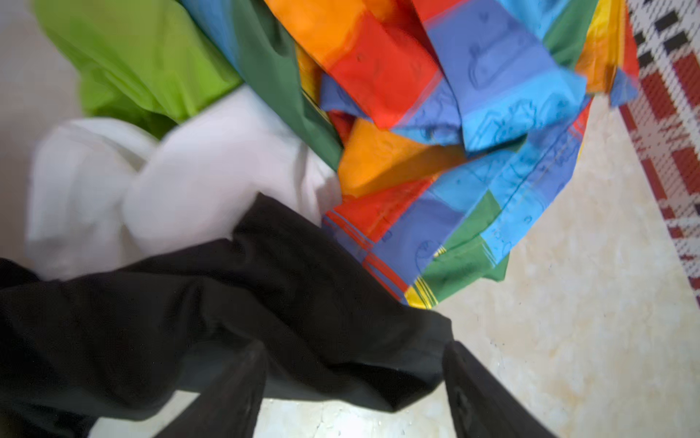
To place the white cloth at (110, 215) at the black cloth at (125, 335), would a person move it down or up in the picture?
1) down
2) up
1
Assume the black cloth at (125, 335) stays where it is. Does the gripper need to move right to align with it?
1) No
2) Yes
1
Keeping the white cloth at (110, 215) still, would the gripper need to go left to be in line with it?
1) Yes
2) No
1
